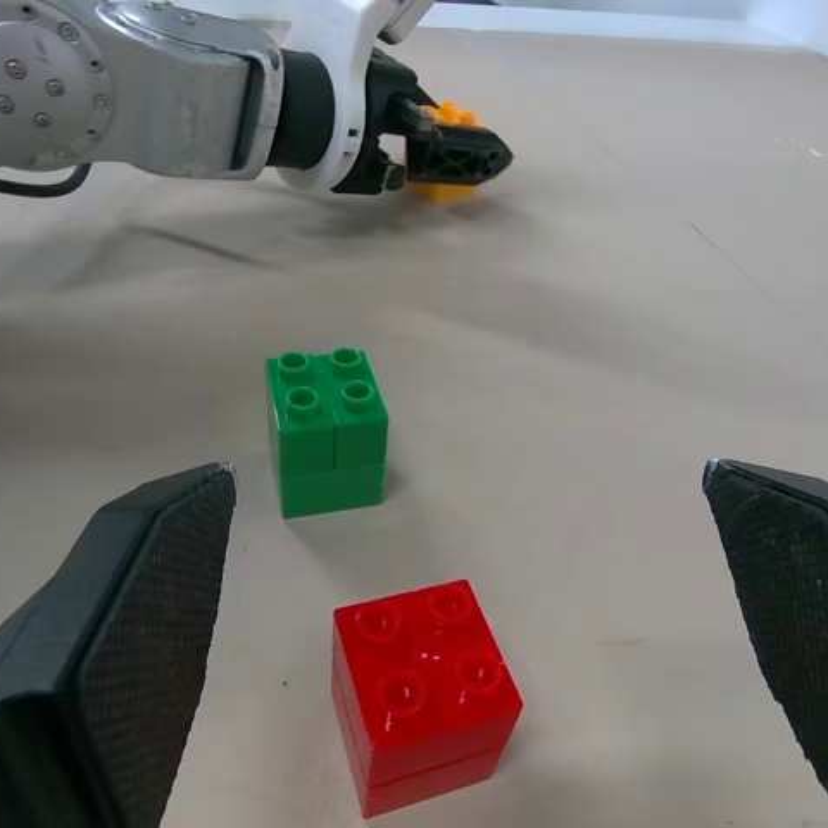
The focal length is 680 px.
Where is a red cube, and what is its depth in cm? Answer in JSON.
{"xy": [426, 690], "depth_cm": 13.9}
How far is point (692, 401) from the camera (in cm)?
26.9
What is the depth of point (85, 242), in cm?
31.4
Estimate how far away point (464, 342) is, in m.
0.282
